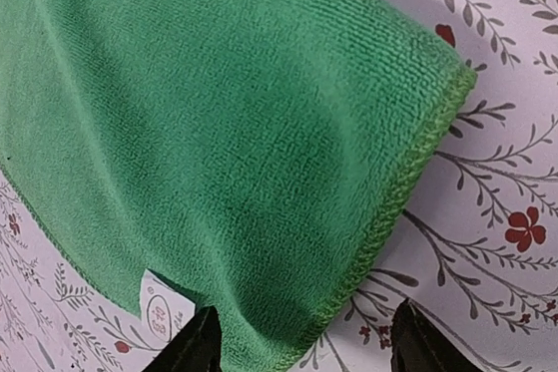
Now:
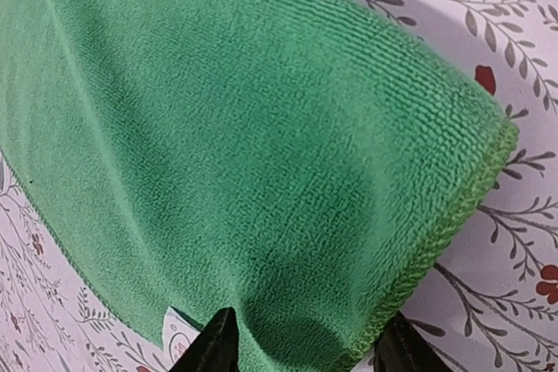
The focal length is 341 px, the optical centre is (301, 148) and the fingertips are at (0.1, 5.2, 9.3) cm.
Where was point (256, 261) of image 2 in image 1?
[232, 211]
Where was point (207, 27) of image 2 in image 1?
out of view
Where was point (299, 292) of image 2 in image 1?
[274, 242]
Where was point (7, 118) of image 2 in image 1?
out of view
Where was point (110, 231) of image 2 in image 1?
[87, 198]
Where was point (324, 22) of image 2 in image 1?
out of view
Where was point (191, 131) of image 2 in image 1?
[168, 91]
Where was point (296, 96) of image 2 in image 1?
[268, 52]
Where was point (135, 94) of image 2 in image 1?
[114, 60]
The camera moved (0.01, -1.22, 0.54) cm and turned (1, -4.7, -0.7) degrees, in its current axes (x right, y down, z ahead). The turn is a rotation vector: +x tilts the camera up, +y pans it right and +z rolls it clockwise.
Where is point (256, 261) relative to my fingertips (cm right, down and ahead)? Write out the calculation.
Same point in image 1: (232, 211)
Lens distortion: too large to triangulate
Depth ≈ 9.6 cm
Right of the camera = (x − centre x) × depth ÷ focal length = (256 − 301) × 9.6 ÷ 341 = -1.3 cm
Down from the camera = (y − centre y) × depth ÷ focal length = (261 − 148) × 9.6 ÷ 341 = 3.2 cm
Offset = (right, down, depth) − fingertips = (-1.3, 3.2, 9.6) − (0.1, 5.2, 9.3) = (-1.4, -2.0, 0.3) cm
Is that point where the fingertips would close? maybe
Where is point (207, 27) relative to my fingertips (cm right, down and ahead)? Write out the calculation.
Same point in image 1: out of view, so can't triangulate
Depth ≈ 10.3 cm
Right of the camera ≈ -3.1 cm
Down from the camera ≈ -3.9 cm
Offset = (right, down, depth) − fingertips = (-3.1, -3.9, 10.3) − (0.1, 5.2, 9.3) = (-3.2, -9.1, 1.0) cm
Is that point where the fingertips would close? no
